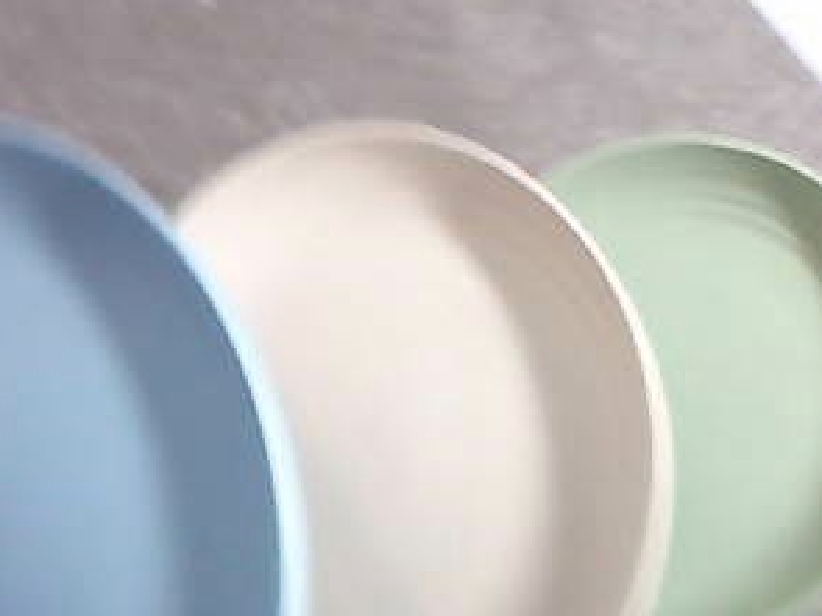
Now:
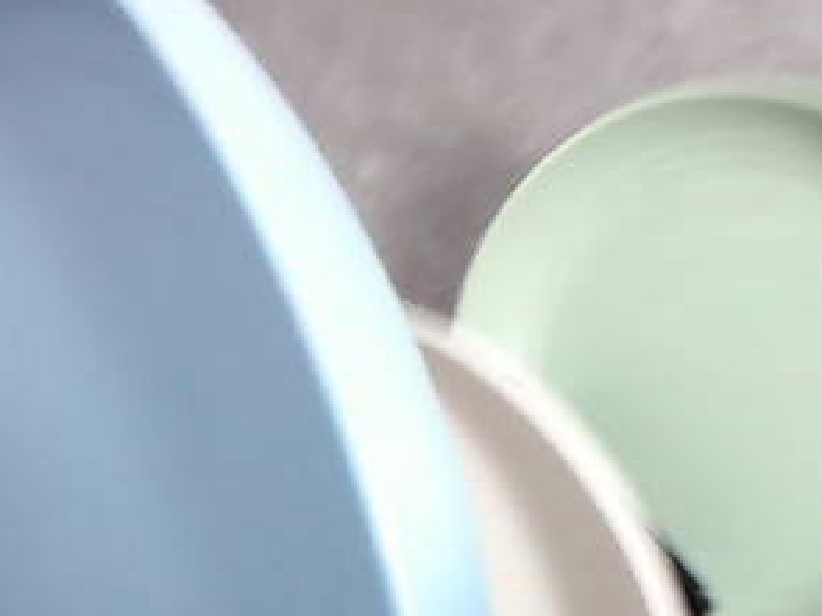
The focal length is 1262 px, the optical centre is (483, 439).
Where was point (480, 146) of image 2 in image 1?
hidden
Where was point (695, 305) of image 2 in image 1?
[652, 319]
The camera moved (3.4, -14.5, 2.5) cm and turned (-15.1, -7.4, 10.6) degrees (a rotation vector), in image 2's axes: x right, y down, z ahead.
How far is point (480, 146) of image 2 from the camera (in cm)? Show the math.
Same point in image 1: hidden, so can't triangulate
Depth by eye ≈ 56.5 cm
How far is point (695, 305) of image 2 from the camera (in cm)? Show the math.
Same point in image 1: (652, 319)
Lens distortion: small
Corrected for the turn = (652, 319) rotated by (15.1, 7.4, -10.6) degrees = (779, -89)
Disparity in y = -89 - 305 = -394 px
Pixels from centre = -89 - 439 = -528 px
Depth = (focal length * move down - pixels from centre * move ahead) / disparity = (1262 * (-14.5) - (-528) * 2.5) / (-394) = (-18299 - (-1320)) / (-394) = -16979 / (-394) = 43.1 cm
